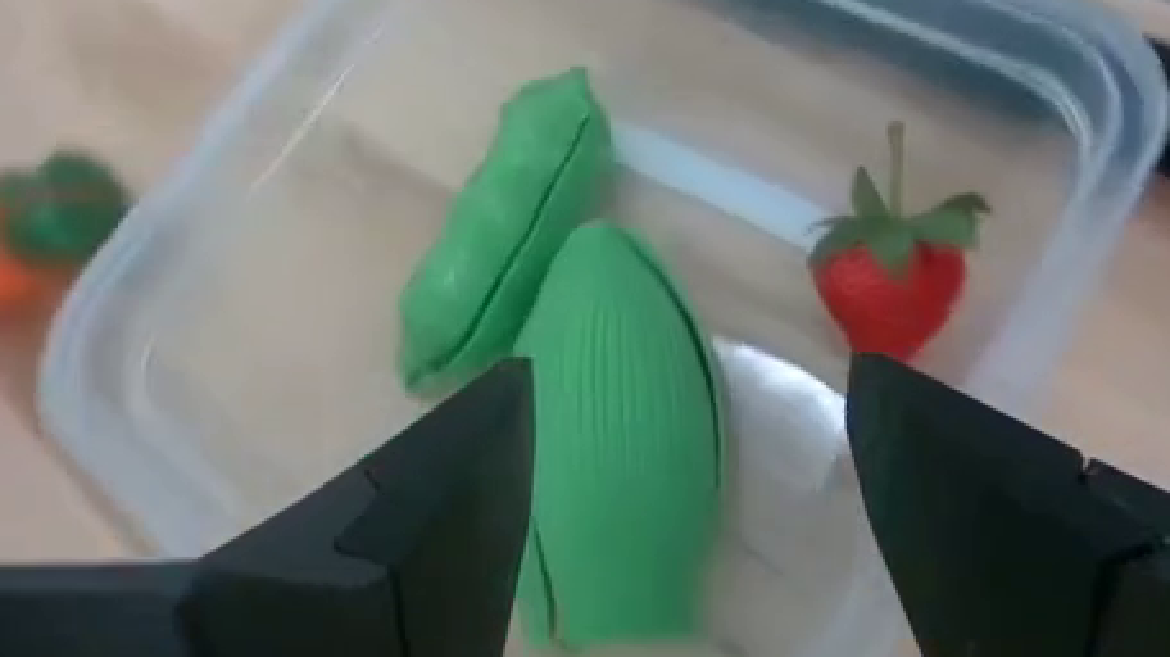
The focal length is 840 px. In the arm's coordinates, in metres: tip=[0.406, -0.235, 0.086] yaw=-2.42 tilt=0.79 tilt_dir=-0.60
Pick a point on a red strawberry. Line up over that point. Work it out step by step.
Red strawberry: at (889, 281)
Going straight down, the gripper lands at: (760, 478)
Gap right in the picture: about 0.031 m
Gap up in the picture: about 0.035 m
Picture right, in the arm's axes = (cos(yaw), sin(yaw)) = (cos(-2.42), sin(-2.42)) = (-0.751, -0.661)
Picture up, in the arm's axes = (-sin(yaw), cos(yaw)) = (0.661, -0.751)
Move = gap right * picture right + gap up * picture up = 0.031 * (-0.751, -0.661) + 0.035 * (0.661, -0.751) = (0.000, -0.047) m
Target = tip + move = (0.406, -0.235) + (0.000, -0.047) = (0.406, -0.282) m
Distance to move = sqrt(0.000^2 + (-0.047)^2) = 0.047 m
Lined up before the move (within 0.02 m)? 0.047 >= 0.02, so no
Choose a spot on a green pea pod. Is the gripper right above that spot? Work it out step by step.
Green pea pod: at (504, 221)
Going straight down, the gripper lands at: (760, 478)
Gap right in the picture: about -0.055 m
Gap up in the picture: about 0.058 m
Picture right, in the arm's axes = (cos(yaw), sin(yaw)) = (cos(-2.42), sin(-2.42)) = (-0.751, -0.661)
Picture up, in the arm's axes = (-sin(yaw), cos(yaw)) = (0.661, -0.751)
Move = gap right * picture right + gap up * picture up = -0.055 * (-0.751, -0.661) + 0.058 * (0.661, -0.751) = (0.080, -0.007) m
Target = tip + move = (0.406, -0.235) + (0.080, -0.007) = (0.486, -0.242) m
Distance to move = sqrt(0.080^2 + (-0.007)^2) = 0.080 m
Lined up (within 0.02 m)? 0.080 >= 0.02, so no
